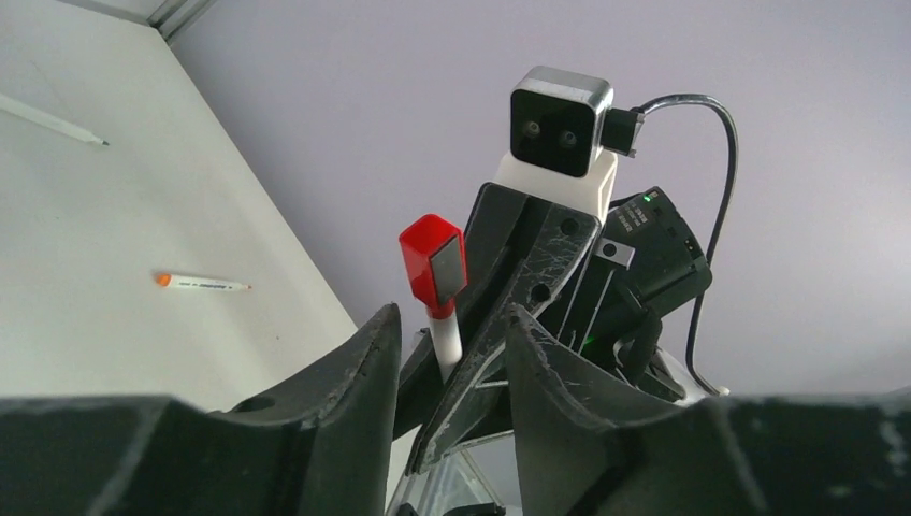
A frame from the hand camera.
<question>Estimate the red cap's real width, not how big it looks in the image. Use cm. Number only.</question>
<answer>1.5</answer>
